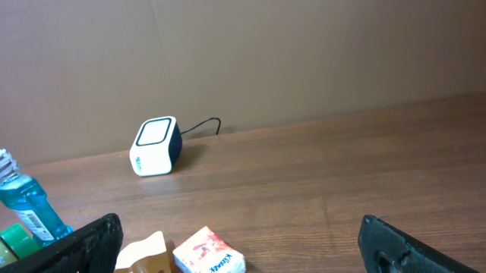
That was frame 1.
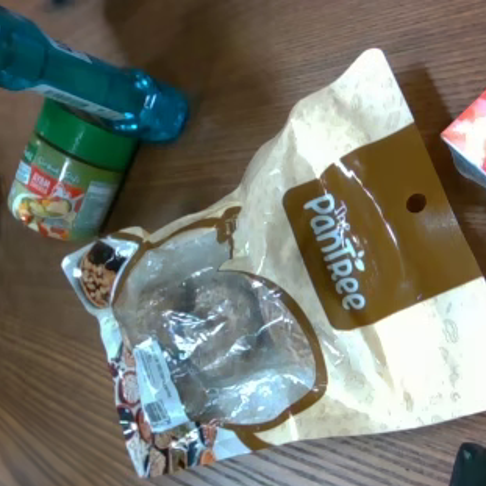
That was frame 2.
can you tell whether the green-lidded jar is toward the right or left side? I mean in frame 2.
Left
